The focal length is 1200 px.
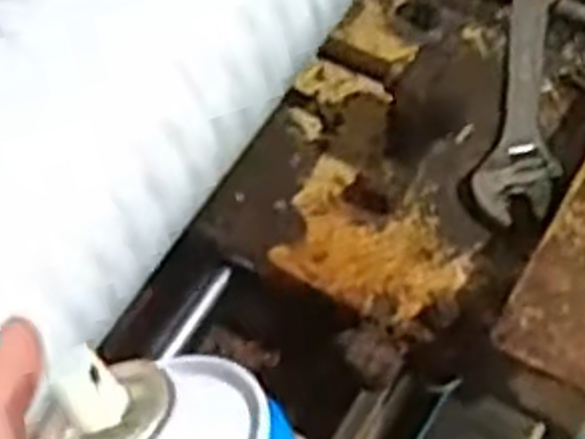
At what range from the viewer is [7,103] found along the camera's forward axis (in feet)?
1.71

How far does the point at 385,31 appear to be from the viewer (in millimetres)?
871

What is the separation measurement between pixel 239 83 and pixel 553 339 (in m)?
0.22

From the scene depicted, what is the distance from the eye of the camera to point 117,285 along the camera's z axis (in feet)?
1.81

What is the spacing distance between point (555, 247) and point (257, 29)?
0.22m

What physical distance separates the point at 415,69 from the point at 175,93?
0.21 meters

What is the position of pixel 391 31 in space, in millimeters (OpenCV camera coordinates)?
(72, -136, 874)

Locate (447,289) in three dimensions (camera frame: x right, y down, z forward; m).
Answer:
(0.097, 0.044, 0.754)

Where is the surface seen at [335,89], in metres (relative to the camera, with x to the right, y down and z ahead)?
(0.030, -0.090, 0.833)

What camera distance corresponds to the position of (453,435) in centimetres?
152.6

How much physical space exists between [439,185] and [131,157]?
298mm

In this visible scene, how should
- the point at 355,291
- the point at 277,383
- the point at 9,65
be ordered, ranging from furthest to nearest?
1. the point at 277,383
2. the point at 355,291
3. the point at 9,65

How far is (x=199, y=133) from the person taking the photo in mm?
574

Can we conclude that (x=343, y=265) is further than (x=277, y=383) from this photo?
No

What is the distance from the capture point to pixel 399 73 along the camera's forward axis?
29.14 inches

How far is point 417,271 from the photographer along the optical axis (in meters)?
0.75

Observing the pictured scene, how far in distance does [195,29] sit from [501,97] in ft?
1.02

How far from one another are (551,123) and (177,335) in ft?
0.95

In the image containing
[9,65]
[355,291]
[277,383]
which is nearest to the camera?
[9,65]

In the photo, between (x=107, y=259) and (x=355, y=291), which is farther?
(x=355, y=291)

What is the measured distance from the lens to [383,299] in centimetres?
74.9

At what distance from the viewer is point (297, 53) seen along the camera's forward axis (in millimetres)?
625

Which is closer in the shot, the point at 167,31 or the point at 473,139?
the point at 167,31
